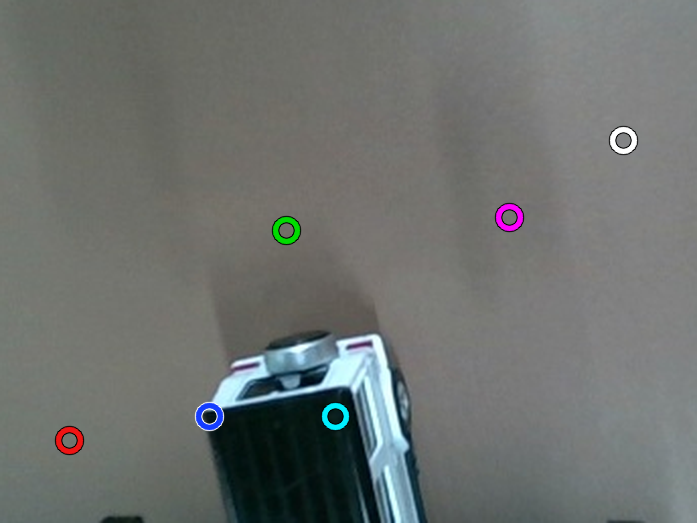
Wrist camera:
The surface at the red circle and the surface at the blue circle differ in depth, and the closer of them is the surface at the blue circle.
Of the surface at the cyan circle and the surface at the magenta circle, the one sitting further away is the surface at the magenta circle.
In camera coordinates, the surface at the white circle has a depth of 23.8 cm.
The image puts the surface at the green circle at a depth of 25.9 cm.
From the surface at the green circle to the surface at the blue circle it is 7.9 cm.
